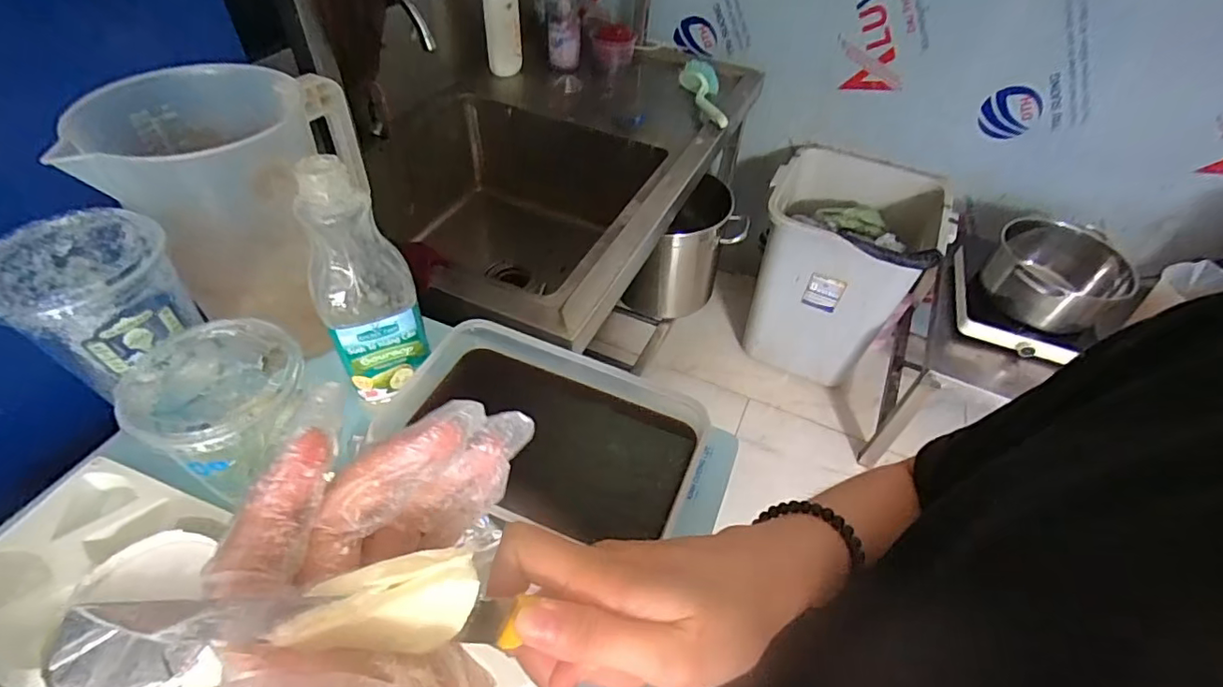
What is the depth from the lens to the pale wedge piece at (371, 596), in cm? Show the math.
Opposite edges: (266, 642), (480, 585)
Real size across the line of sight ≈ 6.2 cm
Apparent size = √((480 − 266)² + (642 − 585)²) = 221 px
Focal length ≈ 560 px
Depth = focal length × real size ÷ apparent size = 560 × 6.2 ÷ 221 = 15.7 cm
